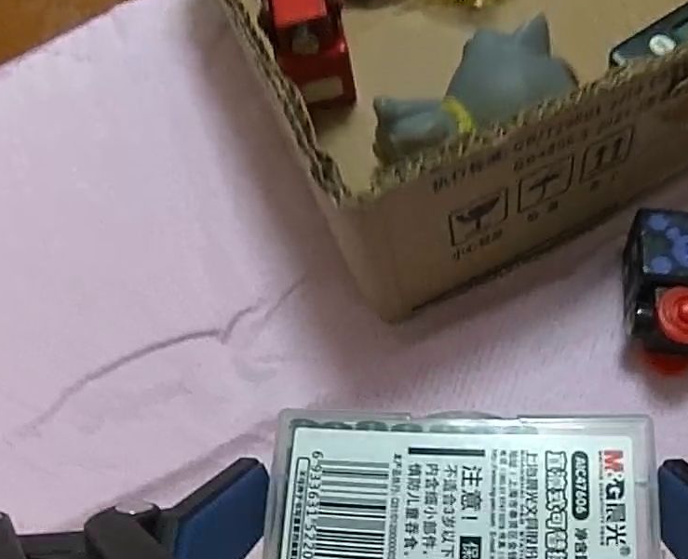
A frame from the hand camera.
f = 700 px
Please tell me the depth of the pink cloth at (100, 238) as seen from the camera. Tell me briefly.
Roughly 28.4 cm from the viewpoint.
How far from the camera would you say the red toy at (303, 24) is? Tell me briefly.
The camera is 23.6 cm from the red toy at (303, 24).
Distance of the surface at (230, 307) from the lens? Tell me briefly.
That's 25.5 cm.
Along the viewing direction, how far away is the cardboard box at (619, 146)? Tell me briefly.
20.7 cm, roughly.
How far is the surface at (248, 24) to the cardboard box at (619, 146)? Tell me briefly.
Somewhere around 13.1 cm.
